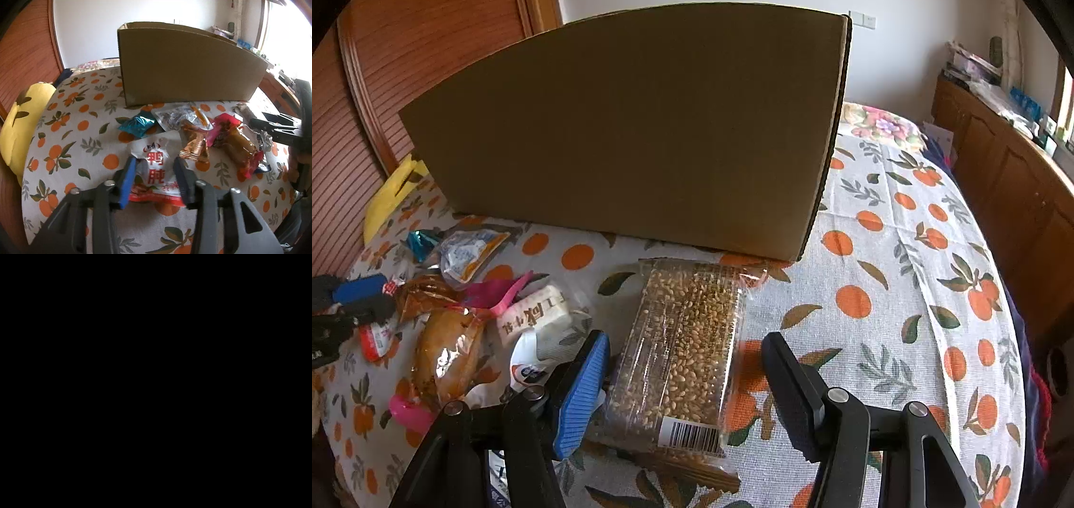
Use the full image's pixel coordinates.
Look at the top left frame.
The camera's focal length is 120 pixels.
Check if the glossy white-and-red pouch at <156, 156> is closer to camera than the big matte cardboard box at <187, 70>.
Yes
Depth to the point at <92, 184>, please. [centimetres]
It's 11.3 centimetres away.
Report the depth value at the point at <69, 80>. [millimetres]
Maybe 253 millimetres.
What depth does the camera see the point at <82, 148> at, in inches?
Estimated at 5.5 inches.
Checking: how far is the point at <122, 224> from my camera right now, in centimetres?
The point at <122, 224> sits about 9.1 centimetres away.
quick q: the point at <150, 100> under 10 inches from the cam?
Yes
